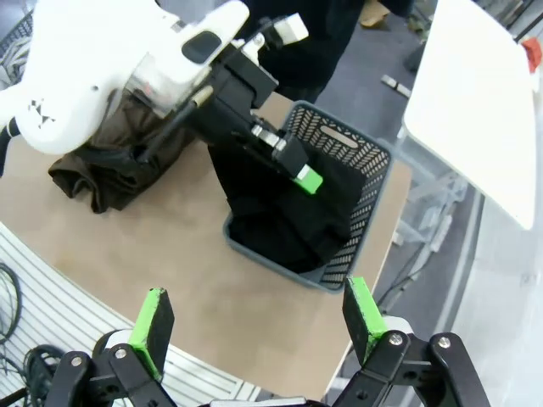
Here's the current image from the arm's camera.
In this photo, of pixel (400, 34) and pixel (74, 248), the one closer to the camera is pixel (74, 248).
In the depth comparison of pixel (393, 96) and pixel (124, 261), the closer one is pixel (124, 261).
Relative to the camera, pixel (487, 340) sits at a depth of 116.5 cm.
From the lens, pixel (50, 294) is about 62.9 cm away.
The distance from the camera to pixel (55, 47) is 17.7 cm.
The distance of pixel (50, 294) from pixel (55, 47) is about 69.4 cm.
